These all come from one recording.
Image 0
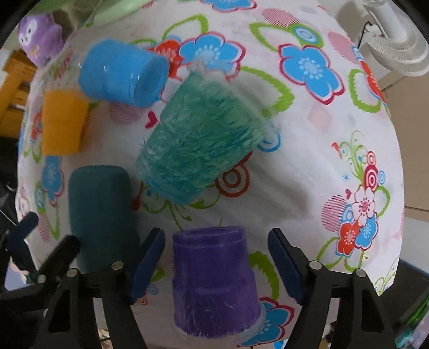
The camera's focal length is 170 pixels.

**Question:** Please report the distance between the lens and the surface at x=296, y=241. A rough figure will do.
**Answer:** 0.13 m

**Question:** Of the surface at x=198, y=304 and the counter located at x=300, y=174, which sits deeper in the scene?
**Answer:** the counter located at x=300, y=174

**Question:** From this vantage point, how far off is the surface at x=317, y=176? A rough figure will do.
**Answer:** 0.14 m

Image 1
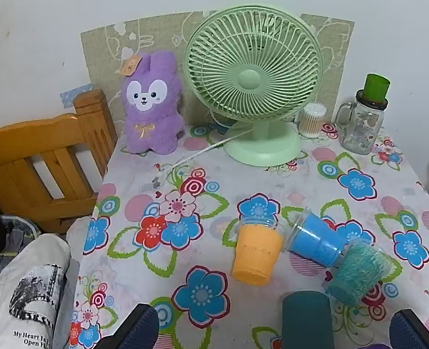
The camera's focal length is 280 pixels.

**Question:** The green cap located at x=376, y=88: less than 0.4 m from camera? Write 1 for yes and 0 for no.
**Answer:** 0

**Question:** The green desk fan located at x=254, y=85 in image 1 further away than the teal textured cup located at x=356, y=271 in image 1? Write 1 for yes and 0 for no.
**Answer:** 1

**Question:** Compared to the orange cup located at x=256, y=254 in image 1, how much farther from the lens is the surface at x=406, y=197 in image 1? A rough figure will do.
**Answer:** 0.12 m

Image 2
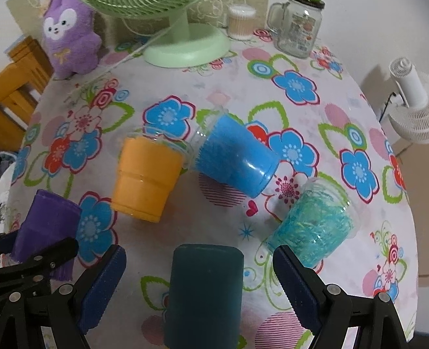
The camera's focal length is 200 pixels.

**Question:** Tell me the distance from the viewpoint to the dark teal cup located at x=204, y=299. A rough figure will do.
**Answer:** 0.14 m

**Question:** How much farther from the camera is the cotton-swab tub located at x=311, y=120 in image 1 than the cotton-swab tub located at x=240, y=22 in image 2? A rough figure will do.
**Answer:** 0.28 m

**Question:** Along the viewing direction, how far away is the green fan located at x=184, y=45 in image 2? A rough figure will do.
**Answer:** 0.32 m

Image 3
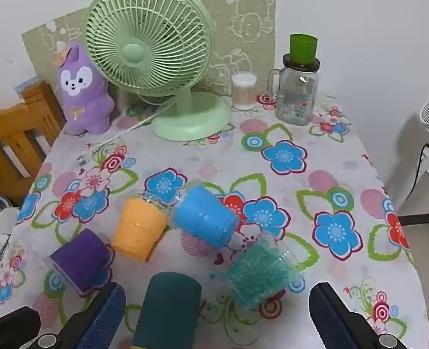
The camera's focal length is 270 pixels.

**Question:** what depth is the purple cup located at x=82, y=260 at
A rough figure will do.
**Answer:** 0.31 m

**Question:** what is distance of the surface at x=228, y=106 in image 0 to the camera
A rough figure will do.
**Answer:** 0.08 m

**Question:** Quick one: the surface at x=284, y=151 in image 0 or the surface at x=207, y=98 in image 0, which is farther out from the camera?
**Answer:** the surface at x=284, y=151 in image 0

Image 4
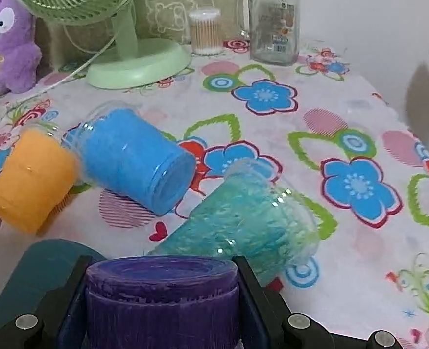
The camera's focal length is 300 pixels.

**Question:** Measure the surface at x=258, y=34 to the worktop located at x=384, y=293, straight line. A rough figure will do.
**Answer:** 0.38 m

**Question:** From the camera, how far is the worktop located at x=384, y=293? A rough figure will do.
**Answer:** 0.18 m

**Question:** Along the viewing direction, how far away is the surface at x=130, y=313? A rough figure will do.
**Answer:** 0.07 m

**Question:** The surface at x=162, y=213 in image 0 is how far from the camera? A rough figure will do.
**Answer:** 0.15 m

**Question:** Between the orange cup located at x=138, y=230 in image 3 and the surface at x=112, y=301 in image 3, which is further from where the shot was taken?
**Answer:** the orange cup located at x=138, y=230 in image 3

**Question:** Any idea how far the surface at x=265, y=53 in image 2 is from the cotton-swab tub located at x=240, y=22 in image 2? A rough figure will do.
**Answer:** 0.09 m

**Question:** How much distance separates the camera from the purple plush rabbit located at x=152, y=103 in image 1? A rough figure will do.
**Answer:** 0.56 m

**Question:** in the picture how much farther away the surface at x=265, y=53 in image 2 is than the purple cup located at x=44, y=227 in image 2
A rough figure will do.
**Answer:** 0.23 m

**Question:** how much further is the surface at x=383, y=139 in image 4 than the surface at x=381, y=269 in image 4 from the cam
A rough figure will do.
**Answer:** 0.11 m

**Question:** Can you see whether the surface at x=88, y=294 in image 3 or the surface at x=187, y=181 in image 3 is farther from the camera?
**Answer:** the surface at x=187, y=181 in image 3

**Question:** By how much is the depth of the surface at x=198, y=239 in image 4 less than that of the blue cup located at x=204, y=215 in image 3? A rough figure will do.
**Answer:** 0.18 m

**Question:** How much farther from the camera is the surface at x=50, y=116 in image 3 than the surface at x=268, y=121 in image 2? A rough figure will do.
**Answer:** 0.33 m

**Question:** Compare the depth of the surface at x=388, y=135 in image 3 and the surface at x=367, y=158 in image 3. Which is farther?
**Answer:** the surface at x=388, y=135 in image 3

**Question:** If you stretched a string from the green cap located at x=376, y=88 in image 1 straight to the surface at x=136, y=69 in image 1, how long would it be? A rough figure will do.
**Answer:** 0.49 m

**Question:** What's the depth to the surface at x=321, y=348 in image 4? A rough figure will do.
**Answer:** 0.07 m

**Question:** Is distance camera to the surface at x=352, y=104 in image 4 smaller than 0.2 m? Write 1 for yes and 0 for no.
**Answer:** 0

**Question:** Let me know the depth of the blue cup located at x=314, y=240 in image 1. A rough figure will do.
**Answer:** 0.37 m

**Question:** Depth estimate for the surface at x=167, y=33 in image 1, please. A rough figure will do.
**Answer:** 0.54 m

